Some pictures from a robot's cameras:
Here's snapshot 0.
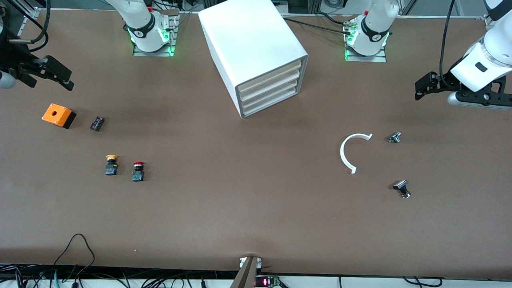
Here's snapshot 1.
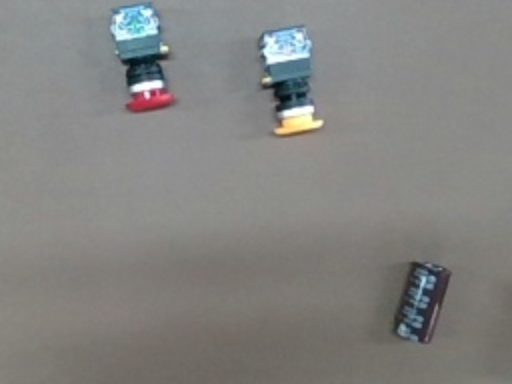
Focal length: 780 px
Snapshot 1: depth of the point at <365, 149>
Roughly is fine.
It's 64 cm away.
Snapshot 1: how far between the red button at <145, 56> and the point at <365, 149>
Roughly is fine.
approx 19 cm
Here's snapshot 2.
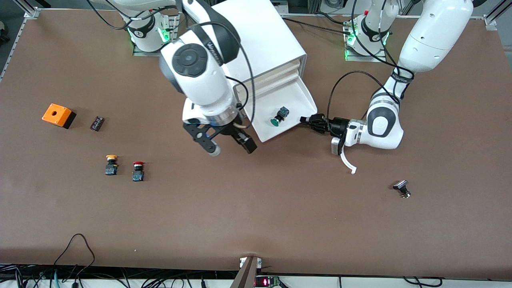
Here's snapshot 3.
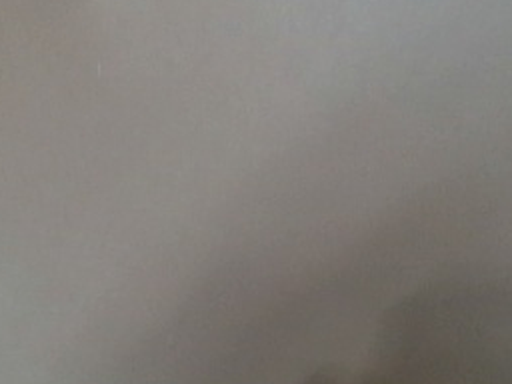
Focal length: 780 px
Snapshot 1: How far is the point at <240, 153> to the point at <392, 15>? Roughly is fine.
Looks like 16 cm.
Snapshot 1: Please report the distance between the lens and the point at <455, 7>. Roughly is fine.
About 63 cm.
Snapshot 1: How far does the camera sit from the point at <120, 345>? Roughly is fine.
The point at <120, 345> sits about 64 cm away.
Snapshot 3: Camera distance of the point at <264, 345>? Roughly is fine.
Somewhere near 46 cm.
